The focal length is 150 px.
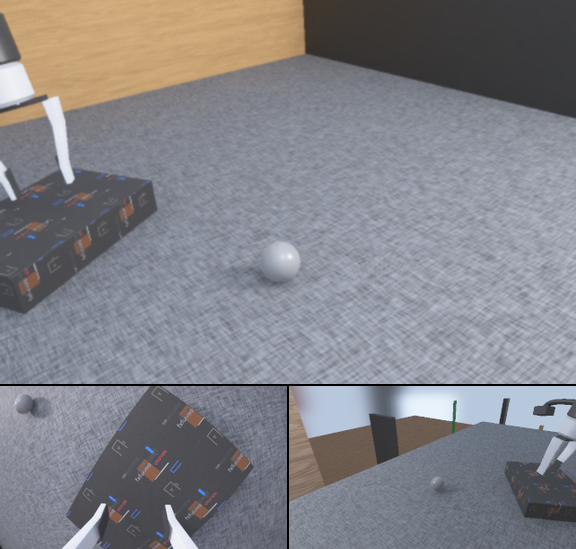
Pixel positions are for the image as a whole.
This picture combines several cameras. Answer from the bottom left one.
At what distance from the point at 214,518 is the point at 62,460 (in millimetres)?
281

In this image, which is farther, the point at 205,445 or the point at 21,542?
the point at 21,542

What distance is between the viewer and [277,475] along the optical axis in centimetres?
17.8

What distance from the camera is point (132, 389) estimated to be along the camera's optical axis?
199 mm

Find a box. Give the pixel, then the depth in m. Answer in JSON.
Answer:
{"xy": [159, 474], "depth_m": 0.166}

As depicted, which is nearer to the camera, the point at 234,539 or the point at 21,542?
the point at 234,539

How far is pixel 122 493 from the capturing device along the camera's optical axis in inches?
7.03

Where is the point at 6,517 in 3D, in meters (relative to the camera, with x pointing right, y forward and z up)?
(-0.473, 0.333, -0.172)

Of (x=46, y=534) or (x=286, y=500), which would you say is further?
(x=46, y=534)

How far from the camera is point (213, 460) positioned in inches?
6.00

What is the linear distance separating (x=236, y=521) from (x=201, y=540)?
0.227 ft

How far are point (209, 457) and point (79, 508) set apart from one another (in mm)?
187

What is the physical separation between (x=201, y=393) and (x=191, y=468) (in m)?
0.114

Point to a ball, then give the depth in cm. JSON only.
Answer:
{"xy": [23, 404], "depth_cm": 20.2}

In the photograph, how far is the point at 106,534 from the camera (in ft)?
0.642

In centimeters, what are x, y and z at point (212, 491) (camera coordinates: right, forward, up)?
(8.1, 15.8, -2.8)

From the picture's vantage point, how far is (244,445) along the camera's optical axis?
18.3cm

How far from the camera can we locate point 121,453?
0.170m

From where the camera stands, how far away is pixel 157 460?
0.164m
